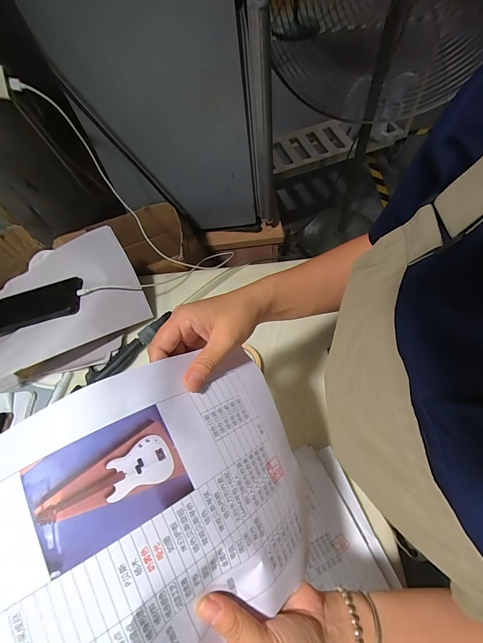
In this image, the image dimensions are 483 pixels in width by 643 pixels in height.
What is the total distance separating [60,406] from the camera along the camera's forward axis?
0.746 ft

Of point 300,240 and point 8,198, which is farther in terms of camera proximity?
point 300,240

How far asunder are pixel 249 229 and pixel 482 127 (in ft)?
2.346

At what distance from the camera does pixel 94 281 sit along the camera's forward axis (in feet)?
1.896

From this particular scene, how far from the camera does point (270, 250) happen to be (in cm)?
89.8

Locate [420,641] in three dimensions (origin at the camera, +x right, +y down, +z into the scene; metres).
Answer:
(0.132, 0.236, 0.218)

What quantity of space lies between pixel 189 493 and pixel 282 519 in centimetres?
9.0

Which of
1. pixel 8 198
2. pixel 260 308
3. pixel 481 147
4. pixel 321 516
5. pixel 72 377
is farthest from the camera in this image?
pixel 8 198

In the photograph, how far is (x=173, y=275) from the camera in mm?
656

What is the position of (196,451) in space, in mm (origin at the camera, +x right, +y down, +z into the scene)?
(-34, 100, 241)

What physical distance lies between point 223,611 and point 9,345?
19.97 inches

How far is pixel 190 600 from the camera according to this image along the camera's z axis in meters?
0.202

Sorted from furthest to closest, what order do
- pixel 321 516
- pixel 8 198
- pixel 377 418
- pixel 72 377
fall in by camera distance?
pixel 8 198, pixel 72 377, pixel 321 516, pixel 377 418

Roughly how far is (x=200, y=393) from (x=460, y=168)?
0.236 m

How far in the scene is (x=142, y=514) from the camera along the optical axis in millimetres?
208

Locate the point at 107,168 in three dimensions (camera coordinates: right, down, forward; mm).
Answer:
(-293, -336, 732)

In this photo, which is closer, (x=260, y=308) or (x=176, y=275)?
(x=260, y=308)

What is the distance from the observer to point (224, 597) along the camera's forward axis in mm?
211

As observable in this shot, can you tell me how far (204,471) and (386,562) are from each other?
1.041ft

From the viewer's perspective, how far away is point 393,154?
160.8 cm

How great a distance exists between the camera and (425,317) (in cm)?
17.9

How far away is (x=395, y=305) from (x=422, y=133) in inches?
77.36

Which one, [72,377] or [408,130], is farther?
[408,130]
